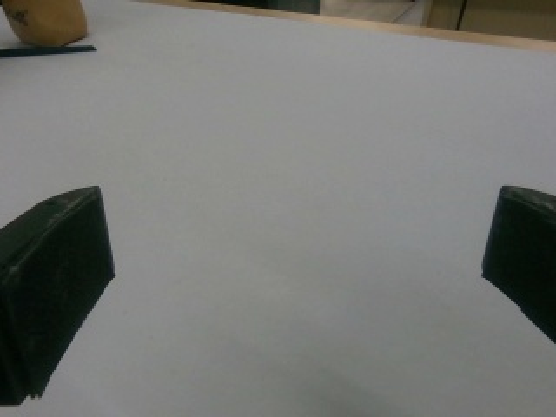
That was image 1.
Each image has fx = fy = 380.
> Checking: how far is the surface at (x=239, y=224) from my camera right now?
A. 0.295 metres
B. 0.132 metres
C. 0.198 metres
C
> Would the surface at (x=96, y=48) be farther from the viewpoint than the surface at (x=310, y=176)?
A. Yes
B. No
A
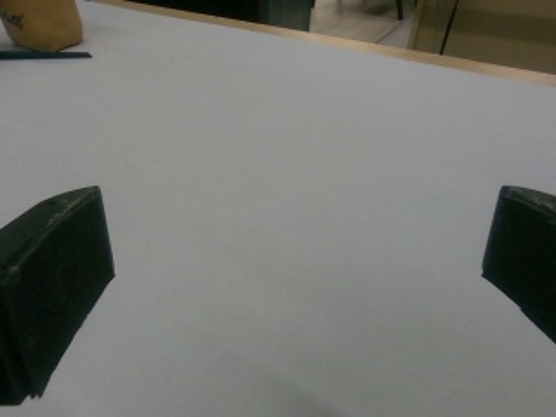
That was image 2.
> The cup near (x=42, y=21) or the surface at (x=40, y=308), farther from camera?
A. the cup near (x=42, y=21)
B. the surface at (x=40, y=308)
A
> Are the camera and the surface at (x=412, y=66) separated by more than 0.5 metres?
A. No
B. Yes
A
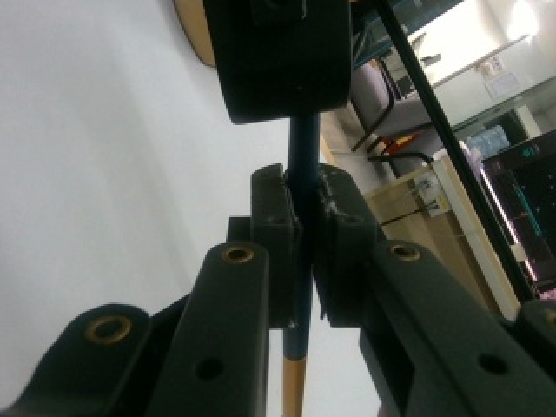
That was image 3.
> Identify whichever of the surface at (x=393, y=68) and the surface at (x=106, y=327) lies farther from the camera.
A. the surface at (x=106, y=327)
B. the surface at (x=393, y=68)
B
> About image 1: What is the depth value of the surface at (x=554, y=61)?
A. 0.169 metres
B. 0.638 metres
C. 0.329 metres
C
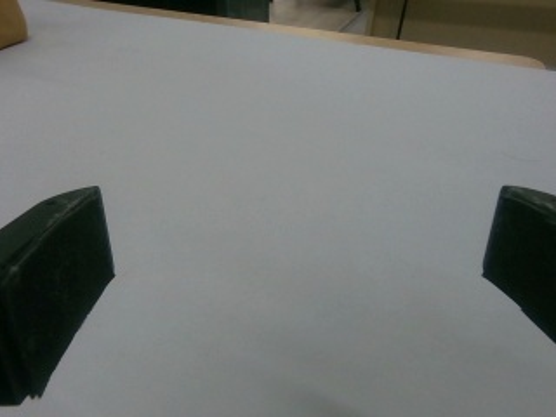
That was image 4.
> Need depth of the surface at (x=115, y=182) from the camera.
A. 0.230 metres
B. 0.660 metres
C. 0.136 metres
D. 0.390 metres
A
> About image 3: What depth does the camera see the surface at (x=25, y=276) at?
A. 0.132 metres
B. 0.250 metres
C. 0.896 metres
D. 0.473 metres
A
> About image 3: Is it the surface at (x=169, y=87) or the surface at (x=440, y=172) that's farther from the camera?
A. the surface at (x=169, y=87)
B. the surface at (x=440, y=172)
B
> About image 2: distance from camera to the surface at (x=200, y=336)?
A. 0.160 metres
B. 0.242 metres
A
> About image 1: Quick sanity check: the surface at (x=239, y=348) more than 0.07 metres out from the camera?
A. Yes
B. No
A
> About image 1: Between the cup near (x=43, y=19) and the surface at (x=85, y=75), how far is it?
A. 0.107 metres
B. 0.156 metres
A
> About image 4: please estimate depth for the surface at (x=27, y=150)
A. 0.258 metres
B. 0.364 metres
A
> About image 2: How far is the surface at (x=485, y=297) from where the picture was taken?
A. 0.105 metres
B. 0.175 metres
B
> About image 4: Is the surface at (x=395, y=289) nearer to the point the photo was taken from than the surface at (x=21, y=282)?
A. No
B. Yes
A
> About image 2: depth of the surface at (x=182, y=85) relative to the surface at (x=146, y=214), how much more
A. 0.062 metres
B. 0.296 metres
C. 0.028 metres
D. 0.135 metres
D
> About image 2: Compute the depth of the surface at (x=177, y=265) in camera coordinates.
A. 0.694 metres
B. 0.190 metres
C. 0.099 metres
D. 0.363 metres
B
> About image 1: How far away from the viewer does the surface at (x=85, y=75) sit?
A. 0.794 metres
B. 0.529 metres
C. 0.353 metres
C
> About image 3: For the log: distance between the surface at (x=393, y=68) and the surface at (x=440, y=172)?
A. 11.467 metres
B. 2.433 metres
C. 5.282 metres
B
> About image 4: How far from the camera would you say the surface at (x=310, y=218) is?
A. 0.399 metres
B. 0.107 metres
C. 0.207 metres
C
